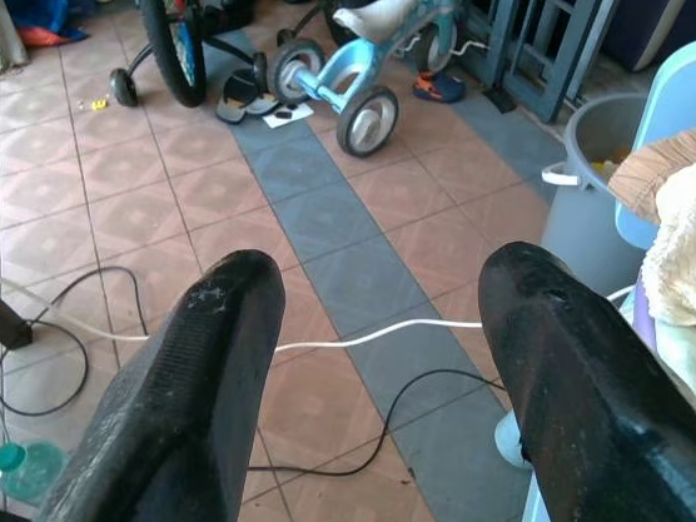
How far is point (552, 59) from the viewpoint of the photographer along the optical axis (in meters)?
1.211

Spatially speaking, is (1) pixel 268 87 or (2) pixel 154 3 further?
(1) pixel 268 87

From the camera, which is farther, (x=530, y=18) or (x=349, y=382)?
(x=530, y=18)

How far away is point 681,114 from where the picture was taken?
387 millimetres

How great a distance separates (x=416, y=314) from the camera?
97.1cm

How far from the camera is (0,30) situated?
1.399 metres

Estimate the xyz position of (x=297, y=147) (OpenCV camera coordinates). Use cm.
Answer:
(-12.5, -28.1, 124.1)

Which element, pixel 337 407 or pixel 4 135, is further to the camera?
pixel 4 135

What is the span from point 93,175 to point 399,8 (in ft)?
2.711

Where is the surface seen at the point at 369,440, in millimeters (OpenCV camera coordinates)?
(37, 298, 850)

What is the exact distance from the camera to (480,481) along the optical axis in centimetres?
80.4

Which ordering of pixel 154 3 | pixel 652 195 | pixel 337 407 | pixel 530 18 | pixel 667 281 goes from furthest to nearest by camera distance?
pixel 530 18
pixel 154 3
pixel 337 407
pixel 652 195
pixel 667 281

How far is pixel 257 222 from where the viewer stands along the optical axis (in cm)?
110.6

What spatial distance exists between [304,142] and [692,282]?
1073 mm

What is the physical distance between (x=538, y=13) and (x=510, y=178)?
0.431 metres

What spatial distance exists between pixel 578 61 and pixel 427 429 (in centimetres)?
89.9

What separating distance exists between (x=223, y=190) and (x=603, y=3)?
989mm

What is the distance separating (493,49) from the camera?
4.226 feet

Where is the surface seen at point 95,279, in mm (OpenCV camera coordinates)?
(-510, 38, 1023)

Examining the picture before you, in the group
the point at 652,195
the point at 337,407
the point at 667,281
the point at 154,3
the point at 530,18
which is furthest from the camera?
the point at 530,18

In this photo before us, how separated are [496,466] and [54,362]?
0.794 meters

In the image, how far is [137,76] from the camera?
1417 mm

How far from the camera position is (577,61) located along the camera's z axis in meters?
1.147
